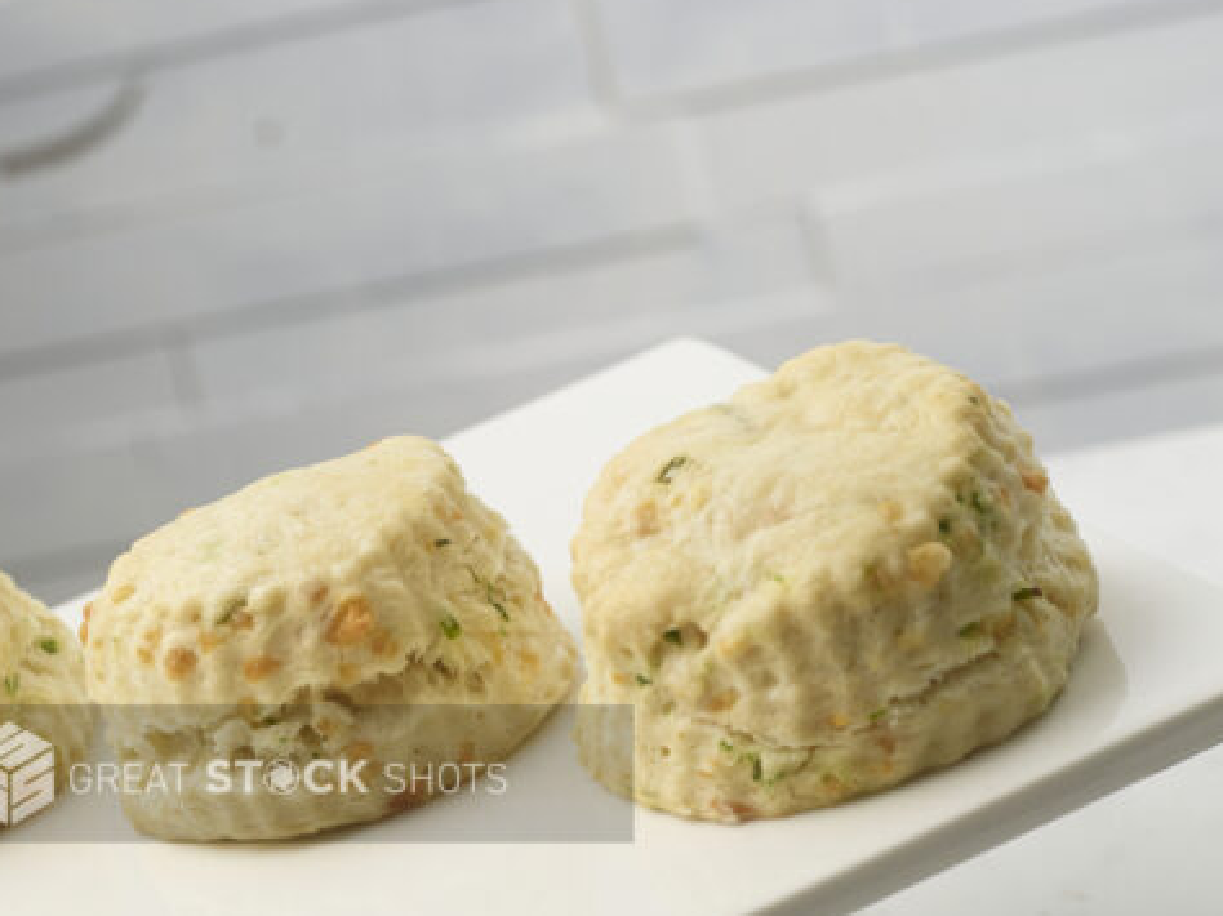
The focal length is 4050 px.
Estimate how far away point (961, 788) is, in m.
0.539
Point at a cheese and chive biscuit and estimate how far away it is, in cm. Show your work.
Location: (824, 592)
Opposite edges: (581, 705), (1043, 481)
Span in the image = sqrt((1043 - 581)^2 + (705 - 481)^2) = 513 px
True span ≈ 7.0 cm
Depth = focal length * true span / span in the image = 4050 * 7.0 / 513 = 55.3 cm
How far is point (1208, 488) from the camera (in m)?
0.816
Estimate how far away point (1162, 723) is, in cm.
53.4
